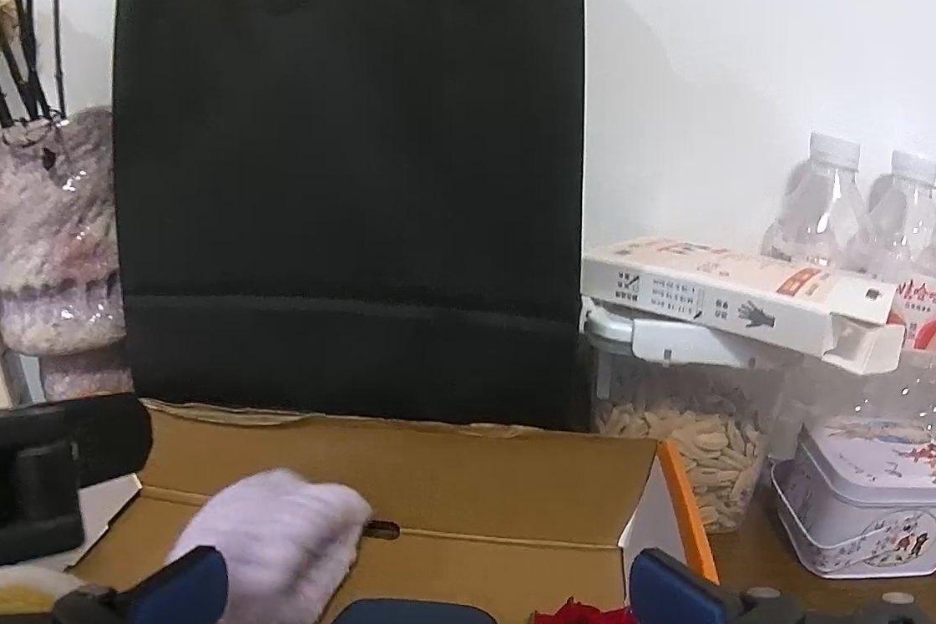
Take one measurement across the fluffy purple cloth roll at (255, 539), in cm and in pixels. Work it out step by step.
Real size ≈ 7.1 cm
Edge pixels: (203, 505), (335, 591)
Size in pixels = sqrt((335 - 203)^2 + (591 - 505)^2) = 158 px
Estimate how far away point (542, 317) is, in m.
0.271
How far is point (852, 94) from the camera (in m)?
0.283
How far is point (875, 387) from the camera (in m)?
0.311
